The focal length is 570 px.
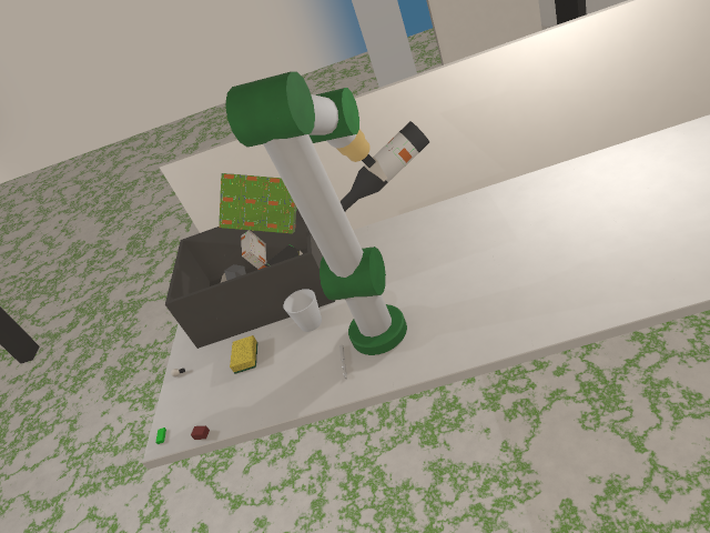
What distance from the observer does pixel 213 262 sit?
1.75 metres

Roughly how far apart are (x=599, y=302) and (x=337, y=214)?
60.1cm

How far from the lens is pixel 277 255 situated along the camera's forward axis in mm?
1591

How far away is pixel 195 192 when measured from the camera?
6.492ft

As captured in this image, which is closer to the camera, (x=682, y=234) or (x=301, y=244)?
(x=682, y=234)

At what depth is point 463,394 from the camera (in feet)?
7.10

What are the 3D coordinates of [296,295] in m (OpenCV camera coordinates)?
(-0.150, 0.076, 1.472)

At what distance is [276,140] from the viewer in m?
0.98

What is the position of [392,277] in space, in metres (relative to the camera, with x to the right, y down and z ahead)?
(0.099, 0.028, 1.519)

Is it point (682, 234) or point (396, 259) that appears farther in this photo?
point (396, 259)

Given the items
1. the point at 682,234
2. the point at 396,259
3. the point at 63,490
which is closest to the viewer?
the point at 682,234

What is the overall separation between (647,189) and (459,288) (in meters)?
0.56

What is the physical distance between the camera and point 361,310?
1.27 m

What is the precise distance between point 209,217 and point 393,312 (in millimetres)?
958

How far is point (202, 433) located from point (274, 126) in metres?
0.73

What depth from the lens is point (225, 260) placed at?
174.9cm

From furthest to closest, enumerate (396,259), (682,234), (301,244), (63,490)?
(63,490), (301,244), (396,259), (682,234)

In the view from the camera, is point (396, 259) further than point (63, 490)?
No

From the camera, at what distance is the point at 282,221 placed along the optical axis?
1585mm

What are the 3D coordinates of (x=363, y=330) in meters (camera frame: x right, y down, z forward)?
(0.019, 0.147, 1.317)

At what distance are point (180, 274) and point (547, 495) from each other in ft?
4.27

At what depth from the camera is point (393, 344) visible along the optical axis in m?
1.31

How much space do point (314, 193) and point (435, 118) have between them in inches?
37.46
